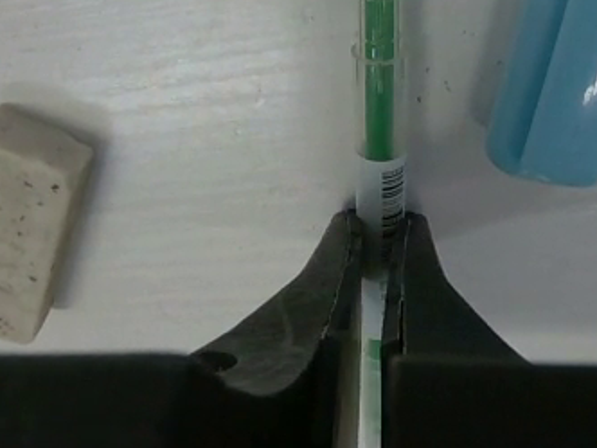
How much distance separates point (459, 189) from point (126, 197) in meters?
0.069

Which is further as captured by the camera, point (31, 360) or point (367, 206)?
point (367, 206)

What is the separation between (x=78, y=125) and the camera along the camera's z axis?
144mm

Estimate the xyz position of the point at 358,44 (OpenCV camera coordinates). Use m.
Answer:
(0.010, -0.031, 0.120)

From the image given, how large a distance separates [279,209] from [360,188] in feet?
0.074

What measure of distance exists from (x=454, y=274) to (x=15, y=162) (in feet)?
0.297

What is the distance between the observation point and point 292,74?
0.129 m

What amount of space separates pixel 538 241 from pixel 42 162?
9.9 cm

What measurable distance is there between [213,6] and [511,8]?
0.052 m

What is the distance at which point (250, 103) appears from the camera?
13.5 centimetres

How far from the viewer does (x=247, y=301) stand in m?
0.170

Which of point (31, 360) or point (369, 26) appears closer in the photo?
point (31, 360)

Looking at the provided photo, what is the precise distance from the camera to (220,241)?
0.520ft

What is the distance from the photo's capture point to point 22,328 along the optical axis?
16.9 centimetres

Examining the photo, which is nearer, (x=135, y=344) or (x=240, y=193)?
(x=240, y=193)

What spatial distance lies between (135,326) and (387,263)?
8.8 cm

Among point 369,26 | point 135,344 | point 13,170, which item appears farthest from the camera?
point 135,344

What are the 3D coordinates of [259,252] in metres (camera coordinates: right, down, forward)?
(-0.008, 0.006, 0.159)

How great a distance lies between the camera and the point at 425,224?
0.441 ft

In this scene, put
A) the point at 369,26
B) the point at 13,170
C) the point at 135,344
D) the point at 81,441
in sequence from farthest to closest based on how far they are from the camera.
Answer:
the point at 135,344 > the point at 13,170 > the point at 369,26 > the point at 81,441

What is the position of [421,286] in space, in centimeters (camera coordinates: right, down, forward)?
(1.8, 0.9, 10.0)

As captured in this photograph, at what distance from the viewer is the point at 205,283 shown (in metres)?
0.167

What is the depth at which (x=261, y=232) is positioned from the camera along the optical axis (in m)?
0.155
